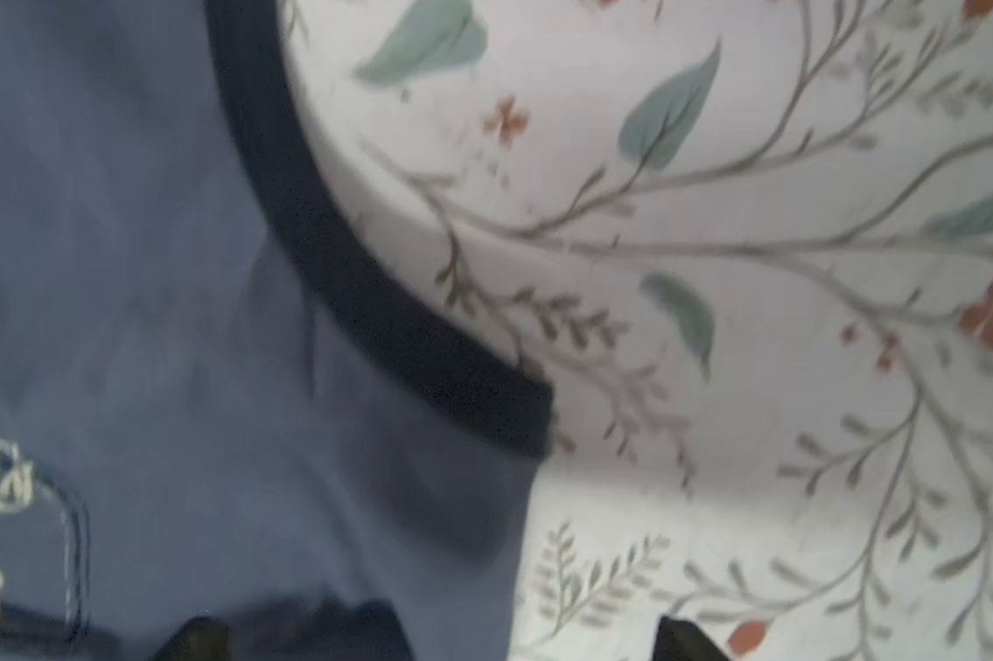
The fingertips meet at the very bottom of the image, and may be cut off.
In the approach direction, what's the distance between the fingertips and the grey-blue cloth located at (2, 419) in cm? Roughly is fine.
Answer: The grey-blue cloth located at (2, 419): 6 cm.
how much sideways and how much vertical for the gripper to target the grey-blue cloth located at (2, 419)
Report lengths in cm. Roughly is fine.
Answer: The move is 11 cm left and 0 cm up.
